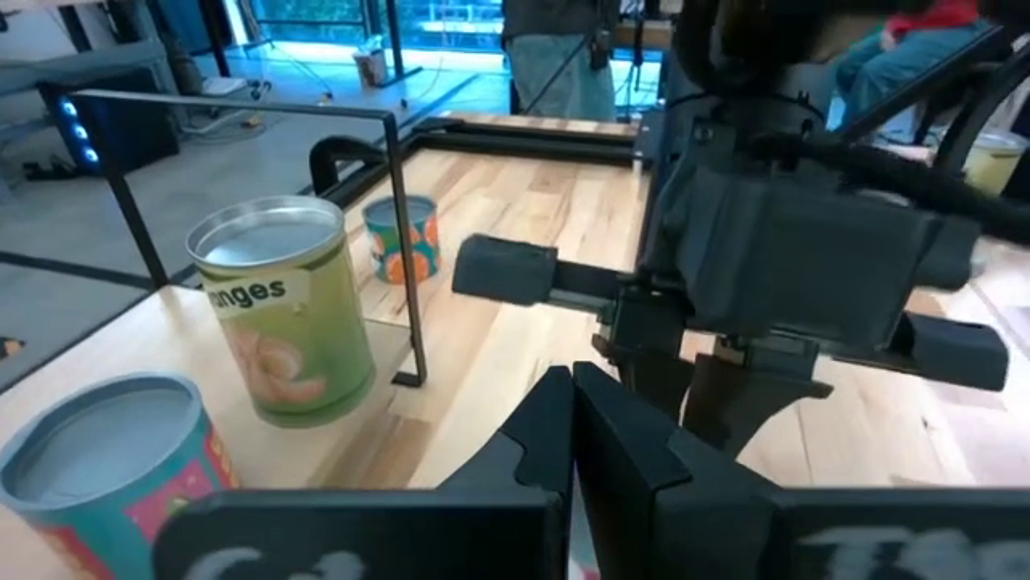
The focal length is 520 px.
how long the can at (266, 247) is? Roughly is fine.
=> 11 centimetres
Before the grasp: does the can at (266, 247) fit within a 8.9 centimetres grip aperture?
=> Yes
